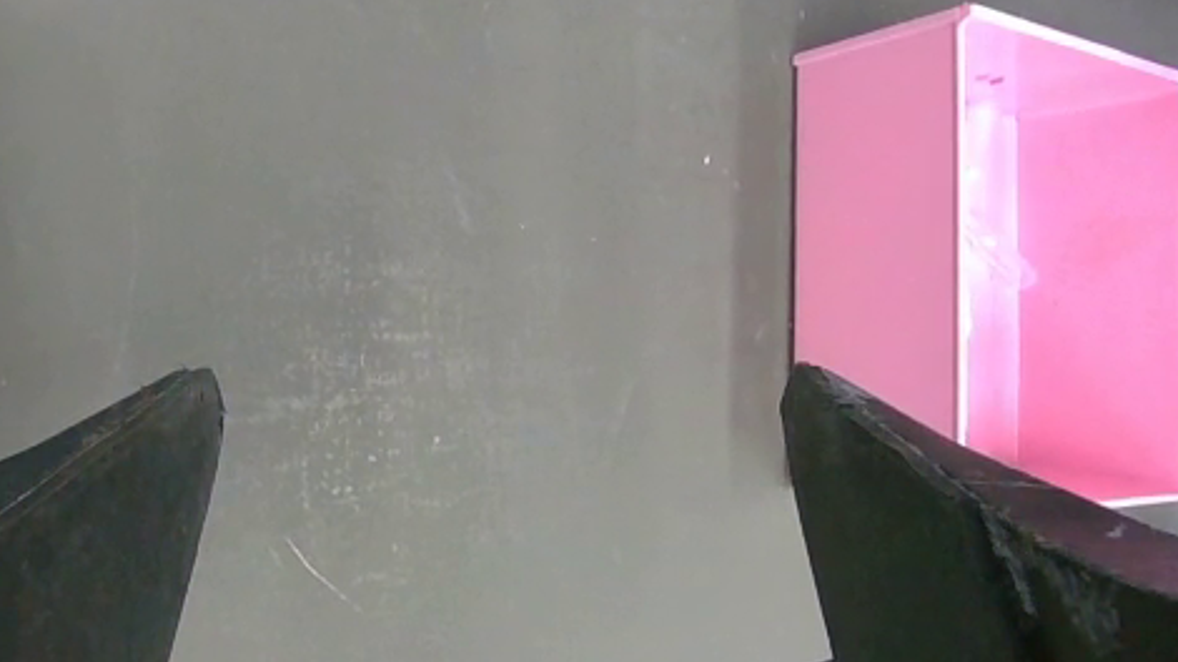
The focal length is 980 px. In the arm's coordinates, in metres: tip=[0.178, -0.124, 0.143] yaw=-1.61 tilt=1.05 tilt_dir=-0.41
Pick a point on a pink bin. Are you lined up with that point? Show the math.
Pink bin: at (993, 279)
Spot straight below the gripper: (240, 368)
Gap right in the image ≈ 0.334 m
Gap up in the image ≈ 0.033 m
Image right, in the arm's axes = (cos(yaw), sin(yaw)) = (cos(-1.61), sin(-1.61)) = (-0.039, -0.999)
Image up, in the arm's axes = (-sin(yaw), cos(yaw)) = (0.999, -0.039)
Move = gap right × image right + gap up × image up = 0.334 × (-0.039, -0.999) + 0.033 × (0.999, -0.039) = (0.020, -0.335) m
Goal = tip + move = (0.178, -0.124) + (0.020, -0.335) = (0.198, -0.459) m
Distance to move = √(0.020² + (-0.335)²) = 0.336 m
Lined up (within 0.02 m)? 0.336 ≥ 0.02, so no
